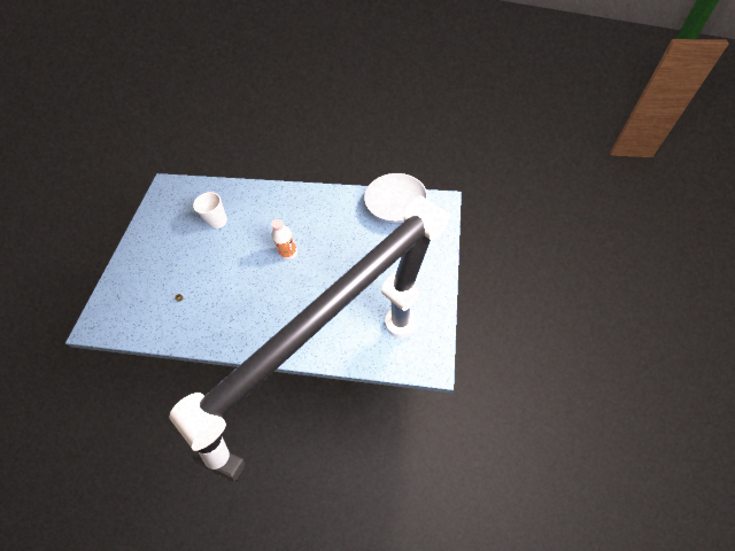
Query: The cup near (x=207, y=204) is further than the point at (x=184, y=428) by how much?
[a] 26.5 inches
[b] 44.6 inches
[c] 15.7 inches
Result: a
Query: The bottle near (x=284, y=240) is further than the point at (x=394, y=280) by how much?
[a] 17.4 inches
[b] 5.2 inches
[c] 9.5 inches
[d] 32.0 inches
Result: c
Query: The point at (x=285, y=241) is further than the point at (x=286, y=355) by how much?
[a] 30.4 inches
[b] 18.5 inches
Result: b
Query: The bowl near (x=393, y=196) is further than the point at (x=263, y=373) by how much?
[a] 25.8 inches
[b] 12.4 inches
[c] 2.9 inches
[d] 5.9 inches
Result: a
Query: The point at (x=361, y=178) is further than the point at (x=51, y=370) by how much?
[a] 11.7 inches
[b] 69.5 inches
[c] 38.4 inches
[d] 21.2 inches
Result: d
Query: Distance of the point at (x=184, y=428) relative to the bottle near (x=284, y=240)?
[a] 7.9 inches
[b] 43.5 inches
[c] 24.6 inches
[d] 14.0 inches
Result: c
